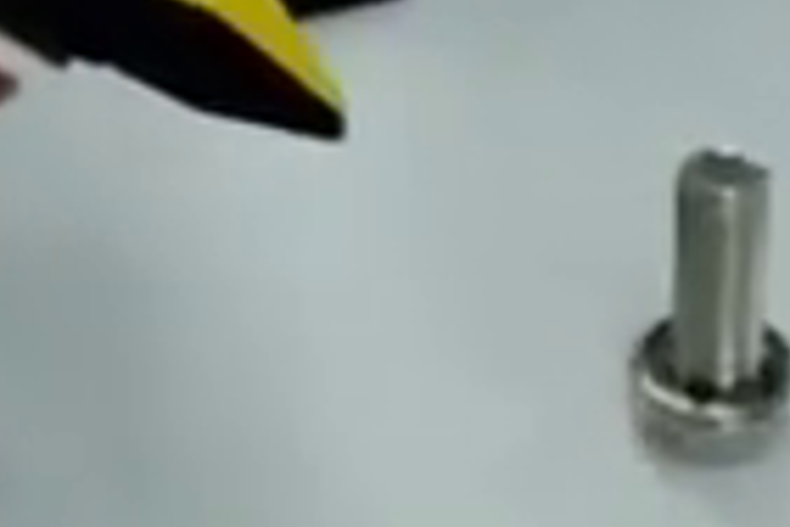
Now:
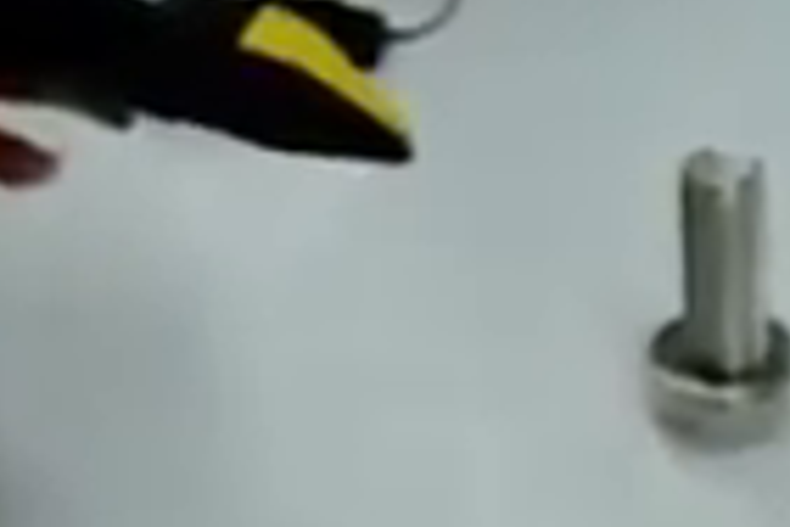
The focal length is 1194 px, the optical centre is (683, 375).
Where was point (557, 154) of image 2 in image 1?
[575, 114]
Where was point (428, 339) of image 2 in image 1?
[413, 315]
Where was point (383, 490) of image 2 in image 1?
[345, 484]
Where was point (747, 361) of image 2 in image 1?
[739, 377]
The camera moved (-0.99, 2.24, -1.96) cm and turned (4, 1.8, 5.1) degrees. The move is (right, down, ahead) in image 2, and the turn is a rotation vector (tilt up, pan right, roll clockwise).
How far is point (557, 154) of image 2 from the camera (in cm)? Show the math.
Same point in image 1: (575, 114)
Lens distortion: small
Corrected for the turn = (575, 114) rotated by (-4, -1.8, -5.1) degrees = (520, 211)
Shift in y = 211 - 154 = 57 px
Pixels from centre = 211 - 375 = -164 px
Depth = (focal length * move down - pixels from centre * move ahead) / shift = (1194 * 2.24 - (-164) * (-1.96)) / 57 = (2674.56 - 321.44) / 57 = 2353.12 / 57 = 41.3 cm
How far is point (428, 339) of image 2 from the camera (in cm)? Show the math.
Same point in image 1: (413, 315)
Lens distortion: small
Corrected for the turn = (413, 315) rotated by (-4, -1.8, -5.1) degrees = (373, 424)
Shift in y = 424 - 339 = 85 px
Pixels from centre = 424 - 375 = 49 px
Depth = (focal length * move down - pixels from centre * move ahead) / shift = (1194 * 2.24 - 49 * (-1.96)) / 85 = (2674.56 - (-96.04)) / 85 = 2770.6 / 85 = 32.6 cm
